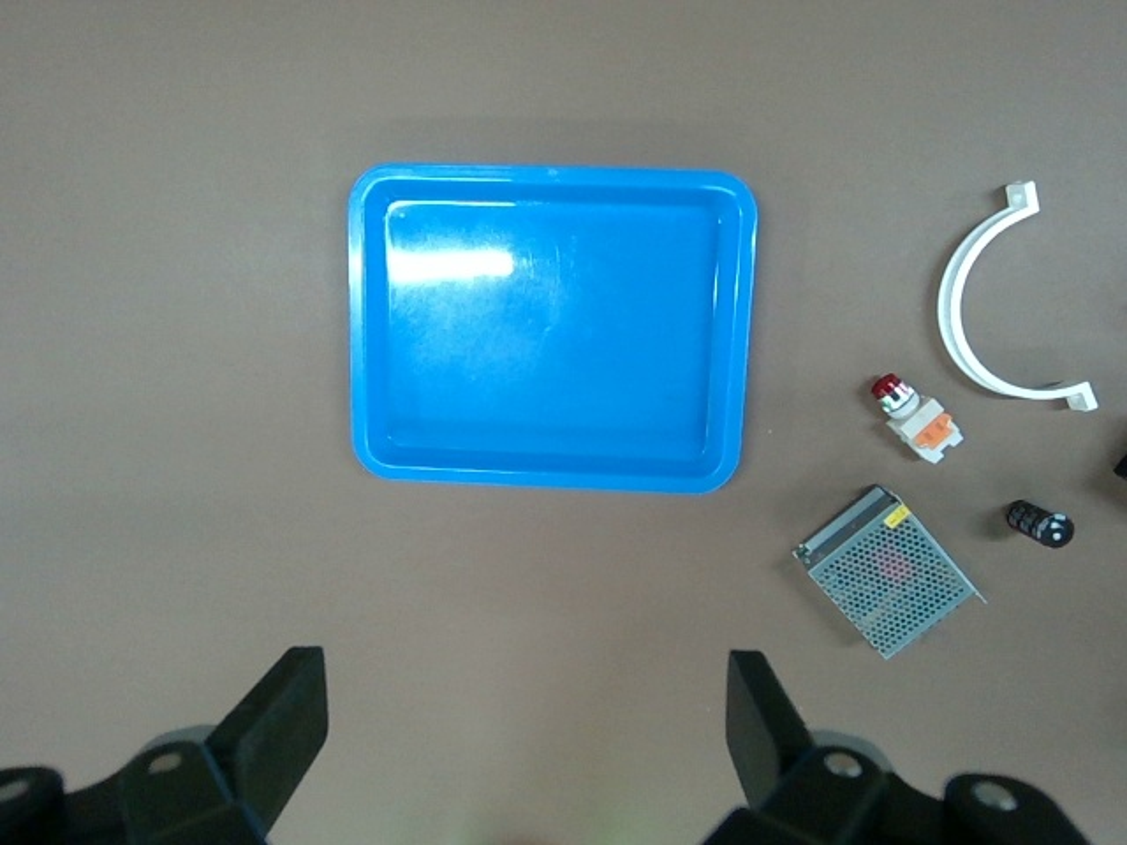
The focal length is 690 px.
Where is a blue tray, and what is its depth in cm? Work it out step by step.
Pixel: (548, 178)
Edge pixels: (348, 324), (750, 333)
Span in the image = √((750 − 348)² + (333 − 324)²) = 402 px
Real span ≈ 33.5 cm
Distance = focal length × real span ÷ span in the image = 690 × 33.5 ÷ 402 = 57.5 cm
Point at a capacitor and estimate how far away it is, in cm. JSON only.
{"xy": [1038, 523], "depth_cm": 56.0}
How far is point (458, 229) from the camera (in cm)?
58.2
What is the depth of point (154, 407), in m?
0.62
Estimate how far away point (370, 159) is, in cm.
57.6
